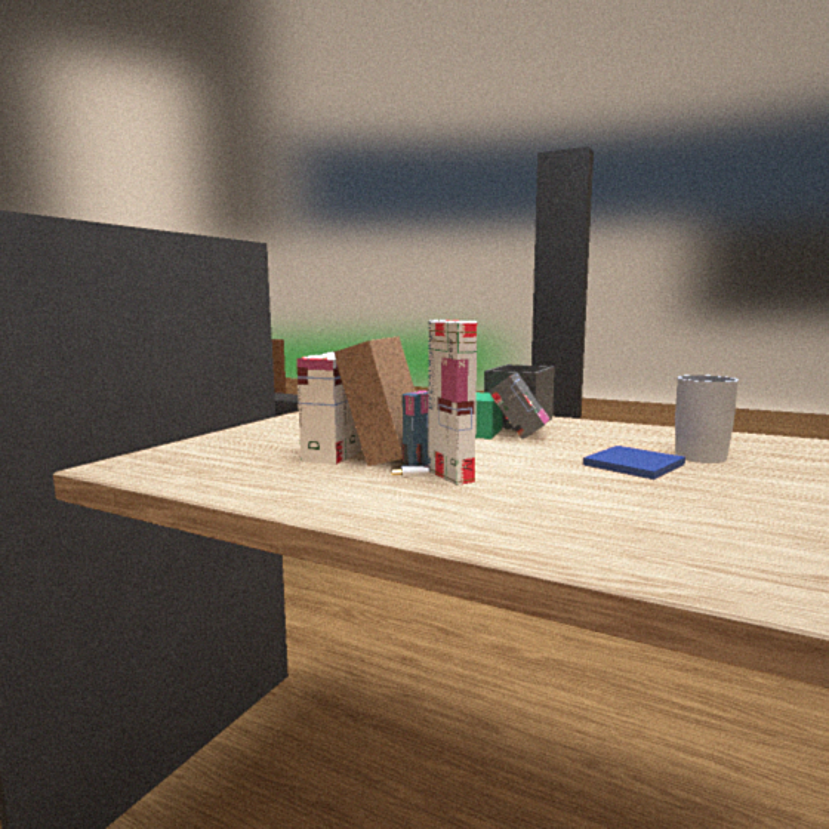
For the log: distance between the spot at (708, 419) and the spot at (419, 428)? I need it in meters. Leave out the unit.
0.302
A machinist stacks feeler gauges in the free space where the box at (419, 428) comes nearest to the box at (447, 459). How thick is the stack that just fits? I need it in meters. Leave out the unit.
0.008
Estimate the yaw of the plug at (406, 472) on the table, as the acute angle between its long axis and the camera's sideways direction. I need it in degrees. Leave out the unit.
7
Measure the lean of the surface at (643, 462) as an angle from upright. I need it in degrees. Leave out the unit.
88
